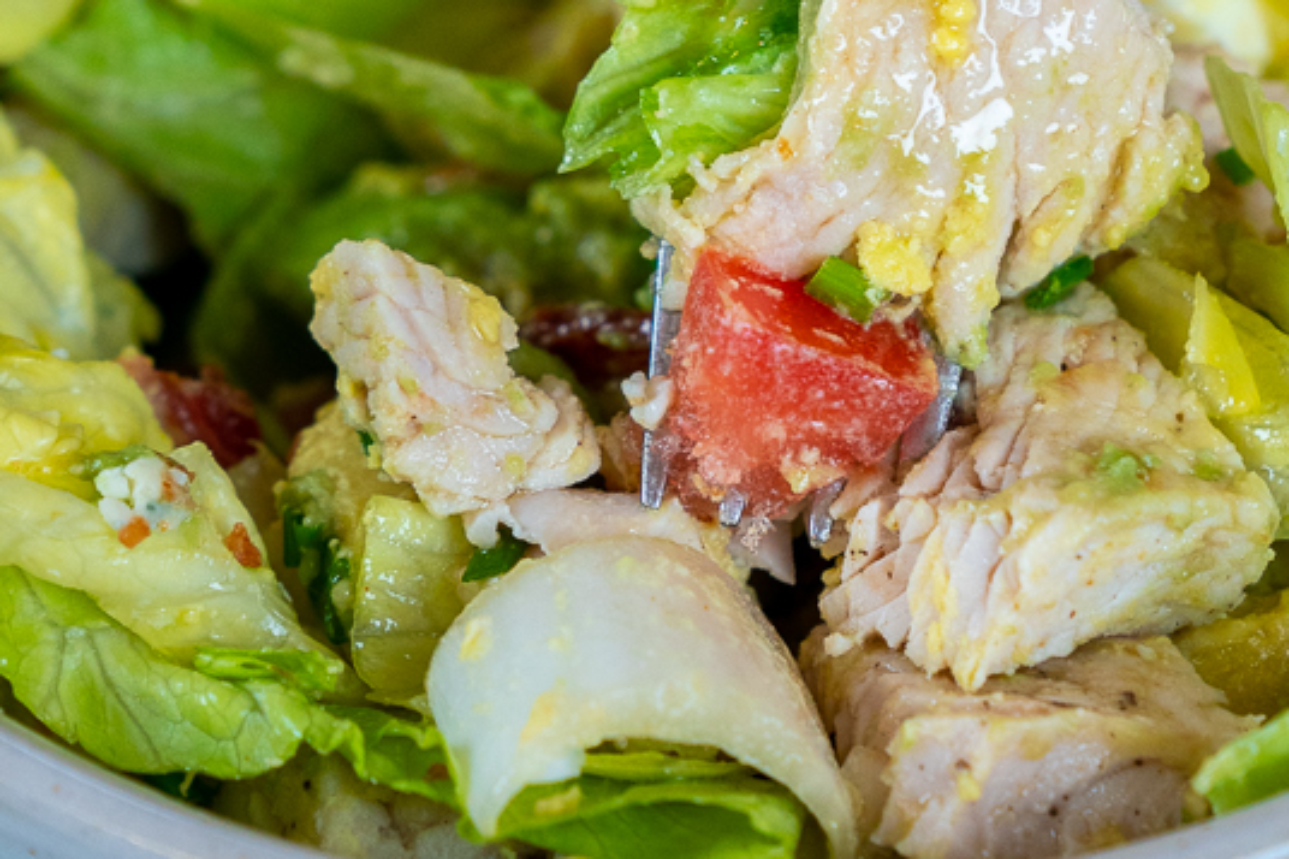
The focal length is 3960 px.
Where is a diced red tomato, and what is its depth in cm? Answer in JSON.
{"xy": [782, 388], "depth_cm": 24.5}
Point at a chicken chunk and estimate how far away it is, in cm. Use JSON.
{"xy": [943, 49], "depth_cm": 23.9}
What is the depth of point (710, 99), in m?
0.242
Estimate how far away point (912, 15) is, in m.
0.239
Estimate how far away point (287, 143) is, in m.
0.298
